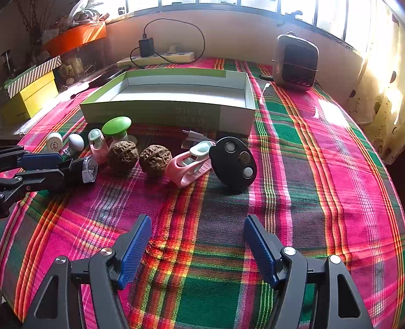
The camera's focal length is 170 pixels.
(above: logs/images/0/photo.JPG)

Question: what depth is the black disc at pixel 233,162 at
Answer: That's 13.8cm.

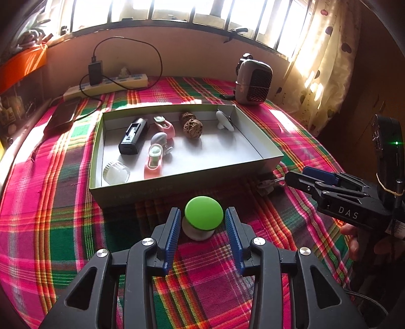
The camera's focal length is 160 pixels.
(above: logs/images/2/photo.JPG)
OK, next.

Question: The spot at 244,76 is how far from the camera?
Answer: About 33.3cm from the camera.

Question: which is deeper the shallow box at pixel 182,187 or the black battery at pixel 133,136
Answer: I'd go with the black battery.

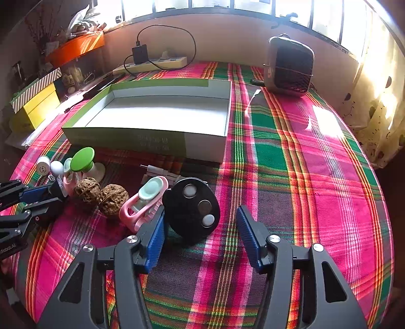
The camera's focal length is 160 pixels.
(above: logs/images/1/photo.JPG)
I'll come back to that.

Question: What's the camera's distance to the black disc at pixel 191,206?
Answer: About 10.6cm from the camera.

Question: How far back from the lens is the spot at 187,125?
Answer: Maybe 19.7cm.

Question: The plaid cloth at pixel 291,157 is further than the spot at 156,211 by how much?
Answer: The plaid cloth at pixel 291,157 is farther by 6.4cm.

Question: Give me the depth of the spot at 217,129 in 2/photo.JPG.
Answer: 27.1cm, roughly.

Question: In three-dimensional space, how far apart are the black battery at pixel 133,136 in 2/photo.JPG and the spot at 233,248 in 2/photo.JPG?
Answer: ~17.6cm

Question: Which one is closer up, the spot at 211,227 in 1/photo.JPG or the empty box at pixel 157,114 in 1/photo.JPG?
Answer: Pretty sure it's the spot at 211,227 in 1/photo.JPG.

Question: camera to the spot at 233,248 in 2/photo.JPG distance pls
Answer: 8.7cm from the camera.

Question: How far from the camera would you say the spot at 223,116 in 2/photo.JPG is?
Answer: That's 24.6cm.

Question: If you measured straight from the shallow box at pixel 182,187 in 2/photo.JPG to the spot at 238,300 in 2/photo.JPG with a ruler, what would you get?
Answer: My estimate is 12.8cm.

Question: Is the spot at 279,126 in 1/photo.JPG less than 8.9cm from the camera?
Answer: nope

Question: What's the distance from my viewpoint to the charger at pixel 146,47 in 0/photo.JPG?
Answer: About 43.5cm.

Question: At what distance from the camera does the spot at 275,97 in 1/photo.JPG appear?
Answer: 27.1cm or so.

